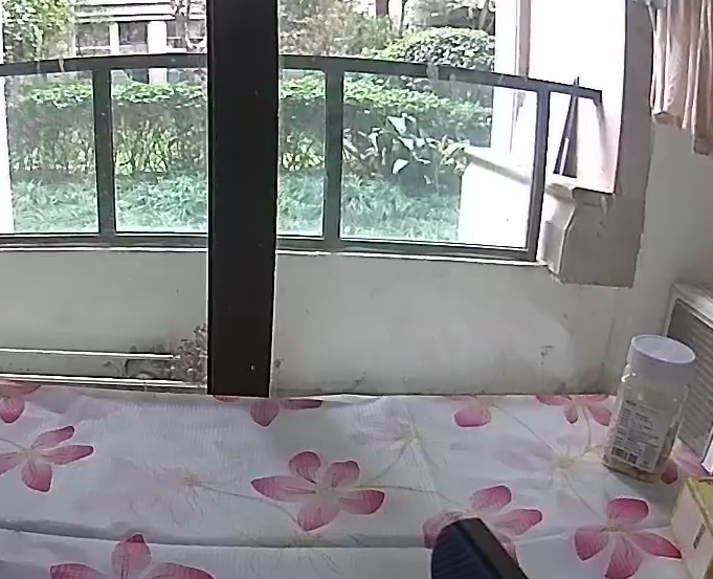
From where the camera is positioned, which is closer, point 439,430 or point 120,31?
point 439,430

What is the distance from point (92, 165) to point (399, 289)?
1.118 meters

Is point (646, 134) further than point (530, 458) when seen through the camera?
Yes

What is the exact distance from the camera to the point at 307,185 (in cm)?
216.5

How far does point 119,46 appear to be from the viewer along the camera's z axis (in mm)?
1969

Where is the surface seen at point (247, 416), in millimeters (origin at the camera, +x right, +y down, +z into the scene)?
(-103, 122, 608)

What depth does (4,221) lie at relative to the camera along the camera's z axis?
79.64 inches

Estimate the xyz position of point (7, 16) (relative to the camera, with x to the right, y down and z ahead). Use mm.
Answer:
(-1131, -987, 1854)

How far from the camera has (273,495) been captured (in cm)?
49.2

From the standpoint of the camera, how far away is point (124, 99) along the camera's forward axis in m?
1.989

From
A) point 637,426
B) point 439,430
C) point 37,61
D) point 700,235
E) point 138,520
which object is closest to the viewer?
point 138,520

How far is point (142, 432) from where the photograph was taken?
21.92 inches

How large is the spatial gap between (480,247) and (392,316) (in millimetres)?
429

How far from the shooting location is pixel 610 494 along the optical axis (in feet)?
1.693

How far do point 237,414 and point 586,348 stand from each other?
2.002 metres

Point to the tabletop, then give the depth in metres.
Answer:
(168, 486), 0.485 metres

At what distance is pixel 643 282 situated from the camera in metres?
2.254

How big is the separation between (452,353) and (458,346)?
32 mm
